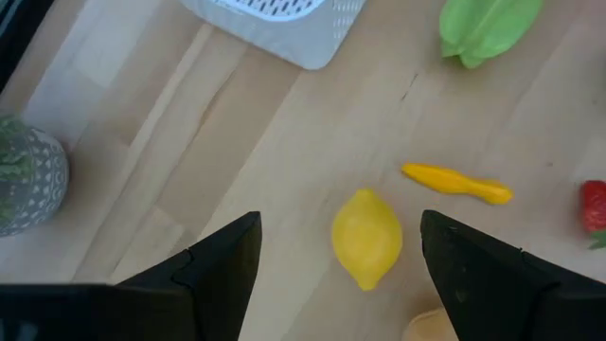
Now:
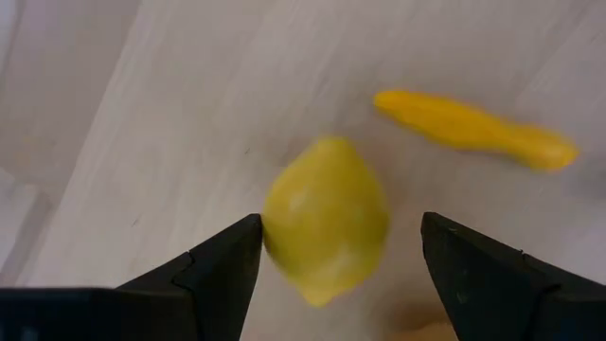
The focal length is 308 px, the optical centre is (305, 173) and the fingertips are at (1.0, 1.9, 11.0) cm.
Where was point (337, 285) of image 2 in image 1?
[375, 270]
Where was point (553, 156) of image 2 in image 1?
[499, 195]
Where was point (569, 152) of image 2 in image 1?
[508, 193]
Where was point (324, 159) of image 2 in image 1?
[362, 201]
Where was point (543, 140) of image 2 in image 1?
[493, 187]
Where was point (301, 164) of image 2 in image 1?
[350, 204]
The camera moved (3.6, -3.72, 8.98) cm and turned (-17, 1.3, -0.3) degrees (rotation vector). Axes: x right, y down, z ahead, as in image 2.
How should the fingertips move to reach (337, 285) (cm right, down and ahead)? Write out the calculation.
Same point in image 1: (375, 270)
Lens distortion: small
With the camera's turn undone = (375, 270) rotated by (17, -1.3, 0.3) degrees = (364, 176)
Parallax in y = 176 - 285 = -109 px
Pixels from centre = 176 - 173 = 3 px
Depth = (focal length * move down - pixels from centre * move ahead) / parallax = (308 * (-3.72) - 3 * 8.98) / (-109) = (-1145.76 - 26.94) / (-109) = -1172.7 / (-109) = 10.8 cm
Right of the camera = (x - centre x) * depth / focal length = (337 - 305) * 10.8 / 308 = 1.1 cm
Down from the camera = (y - centre y) * depth / focal length = (285 - 173) * 10.8 / 308 = 3.9 cm
From the fingertips = (right, down, depth) - fingertips = (1.1, 3.9, 10.8) - (1.0, 1.9, 11.0) = (0.1, 2.0, -0.2) cm
Between the fingers? no
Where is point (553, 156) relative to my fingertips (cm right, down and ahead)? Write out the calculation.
Same point in image 1: (499, 195)
Lens distortion: small
With the camera's turn undone = (499, 195) rotated by (17, -1.3, 0.3) degrees = (494, 104)
Parallax in x = 494 - 553 = -59 px
Pixels from centre = 494 - 305 = 189 px
Depth = (focal length * move right - pixels from centre * move ahead) / parallax = (308 * 3.6 - 189 * 8.98) / (-59) = (1108.8 - 1697.22) / (-59) = -588.42 / (-59) = 10.0 cm
Right of the camera ~ 8.2 cm
Down from the camera ~ -0.6 cm
From the fingertips = (right, down, depth) - fingertips = (8.2, -0.6, 10.0) - (1.0, 1.9, 11.0) = (7.2, -2.5, -1.0) cm
Between the fingers? no
